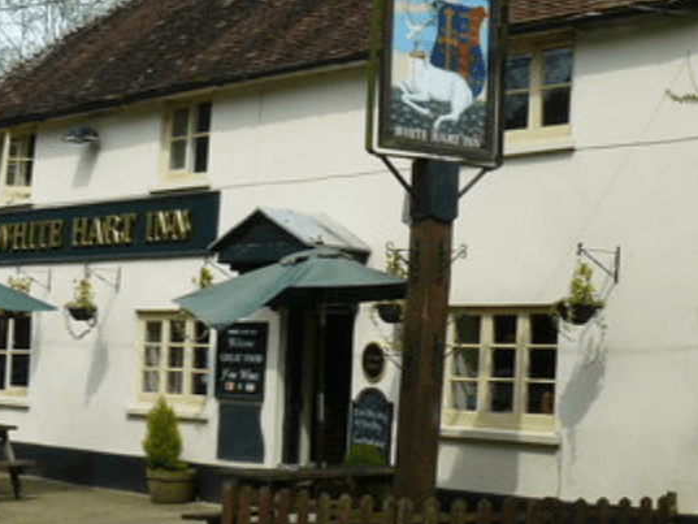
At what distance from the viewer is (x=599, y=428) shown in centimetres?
1412

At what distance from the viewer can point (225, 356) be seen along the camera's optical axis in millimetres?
18566

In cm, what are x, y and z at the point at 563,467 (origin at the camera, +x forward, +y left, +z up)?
(1445, -192, -184)

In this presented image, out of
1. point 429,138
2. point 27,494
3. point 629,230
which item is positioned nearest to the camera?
point 429,138

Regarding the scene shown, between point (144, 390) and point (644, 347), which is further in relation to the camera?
point (144, 390)

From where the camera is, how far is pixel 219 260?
1774 centimetres

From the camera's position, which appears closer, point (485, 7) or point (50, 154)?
point (485, 7)

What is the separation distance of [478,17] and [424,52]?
68 cm

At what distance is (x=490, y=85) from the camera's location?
12.3m

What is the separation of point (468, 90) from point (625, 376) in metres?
3.24

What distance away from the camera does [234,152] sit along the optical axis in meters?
18.8

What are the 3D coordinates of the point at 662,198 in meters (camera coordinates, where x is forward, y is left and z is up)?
(13.82, -2.70, 0.55)

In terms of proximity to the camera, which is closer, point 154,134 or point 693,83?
point 693,83

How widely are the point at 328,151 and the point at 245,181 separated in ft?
4.96

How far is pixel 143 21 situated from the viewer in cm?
2335

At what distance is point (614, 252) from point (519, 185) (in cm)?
141

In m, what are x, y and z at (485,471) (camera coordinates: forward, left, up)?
(15.14, -1.28, -1.96)

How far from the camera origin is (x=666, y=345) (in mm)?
13602

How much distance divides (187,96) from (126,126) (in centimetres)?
138

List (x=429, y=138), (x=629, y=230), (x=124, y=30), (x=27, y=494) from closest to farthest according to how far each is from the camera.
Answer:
(x=429, y=138) → (x=629, y=230) → (x=27, y=494) → (x=124, y=30)

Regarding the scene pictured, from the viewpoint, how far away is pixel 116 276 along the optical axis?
20430 mm

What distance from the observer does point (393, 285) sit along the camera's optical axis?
46.7 ft

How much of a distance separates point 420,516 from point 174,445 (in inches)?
306
